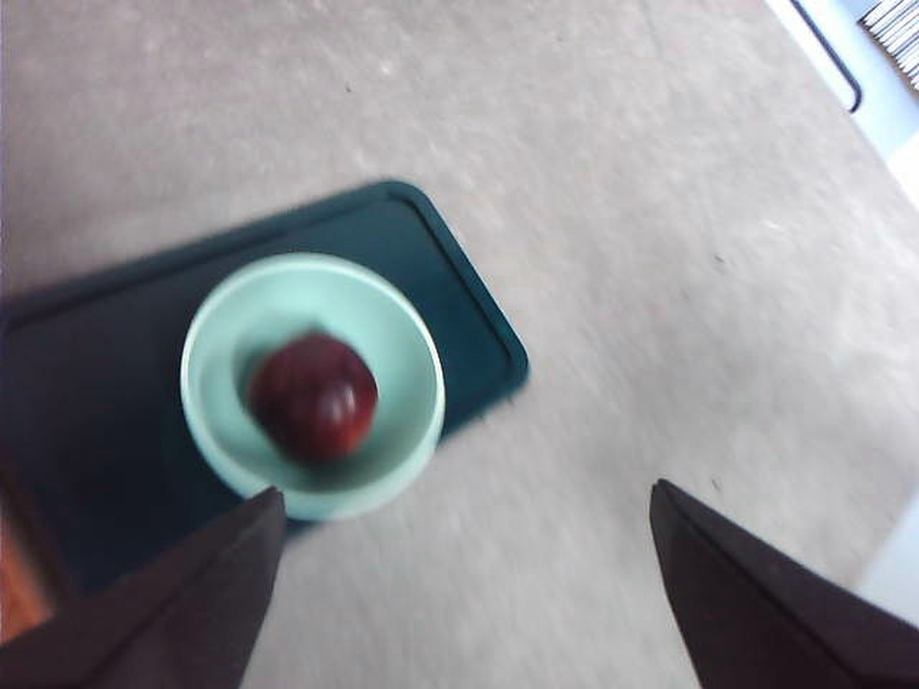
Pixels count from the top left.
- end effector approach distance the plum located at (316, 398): 168 mm
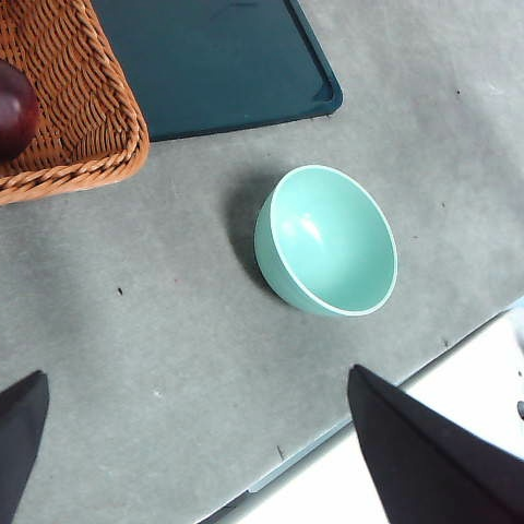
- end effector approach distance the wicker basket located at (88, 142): 230 mm
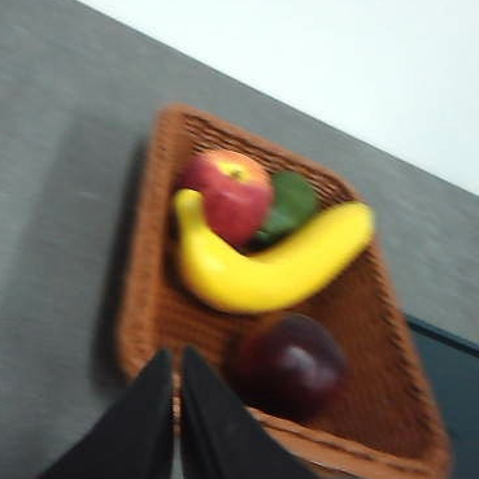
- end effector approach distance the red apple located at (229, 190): 272 mm
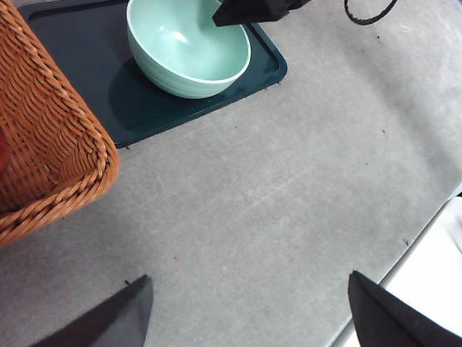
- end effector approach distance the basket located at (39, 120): 182 mm
